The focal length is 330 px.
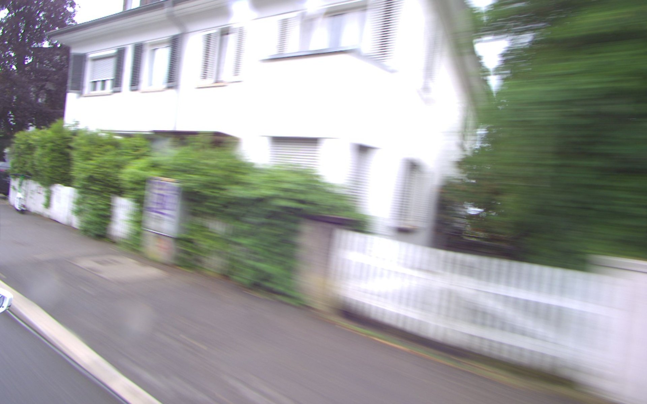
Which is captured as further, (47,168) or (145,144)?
(47,168)

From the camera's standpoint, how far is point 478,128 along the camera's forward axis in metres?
3.13

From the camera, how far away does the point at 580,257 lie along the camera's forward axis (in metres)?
4.07

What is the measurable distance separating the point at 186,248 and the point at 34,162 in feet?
27.5

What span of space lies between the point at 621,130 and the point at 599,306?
5.10 feet

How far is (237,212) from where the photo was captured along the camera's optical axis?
5161 mm

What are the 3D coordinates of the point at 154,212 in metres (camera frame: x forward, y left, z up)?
(5.99, 3.08, -0.02)

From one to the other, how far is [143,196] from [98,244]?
1786 millimetres

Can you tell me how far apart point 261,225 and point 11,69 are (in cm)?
1825

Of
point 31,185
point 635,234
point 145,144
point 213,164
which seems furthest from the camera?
point 31,185

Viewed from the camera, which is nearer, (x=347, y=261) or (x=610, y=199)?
(x=610, y=199)

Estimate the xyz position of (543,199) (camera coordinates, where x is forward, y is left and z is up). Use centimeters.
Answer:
(402, -263, 14)

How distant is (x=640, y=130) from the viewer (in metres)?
2.93

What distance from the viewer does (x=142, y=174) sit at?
633 cm

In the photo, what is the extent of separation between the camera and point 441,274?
3.77 meters

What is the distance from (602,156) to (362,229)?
278 cm

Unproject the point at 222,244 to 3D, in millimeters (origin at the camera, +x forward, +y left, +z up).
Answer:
(5446, 1681, -527)

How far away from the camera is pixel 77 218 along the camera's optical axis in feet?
28.4

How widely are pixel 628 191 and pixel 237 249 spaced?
4.92 meters

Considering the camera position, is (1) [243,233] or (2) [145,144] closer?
(1) [243,233]

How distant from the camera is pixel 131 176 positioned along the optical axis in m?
6.38

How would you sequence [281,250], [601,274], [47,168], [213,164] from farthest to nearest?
[47,168] → [213,164] → [281,250] → [601,274]

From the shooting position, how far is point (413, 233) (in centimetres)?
825
